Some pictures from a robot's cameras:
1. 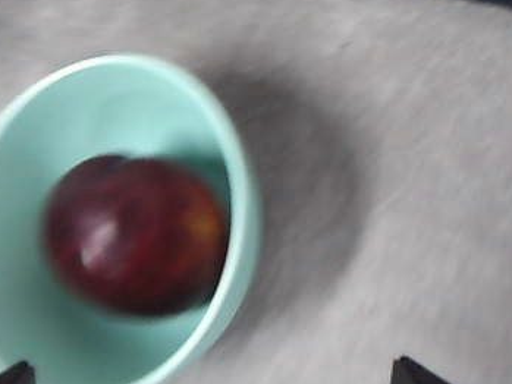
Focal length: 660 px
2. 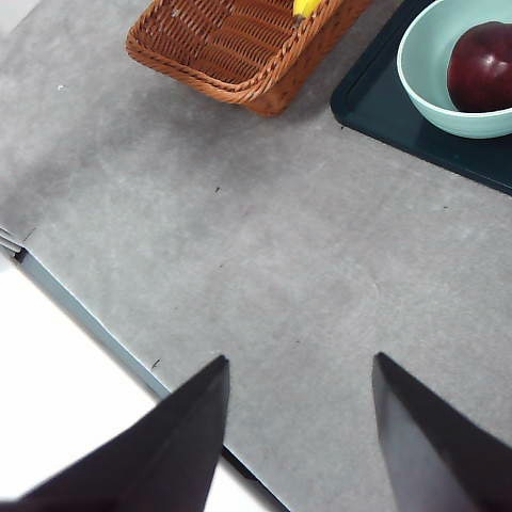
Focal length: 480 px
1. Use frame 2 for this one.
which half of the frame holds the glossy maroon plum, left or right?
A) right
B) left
A) right
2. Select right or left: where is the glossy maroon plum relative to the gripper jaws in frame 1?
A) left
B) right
A) left
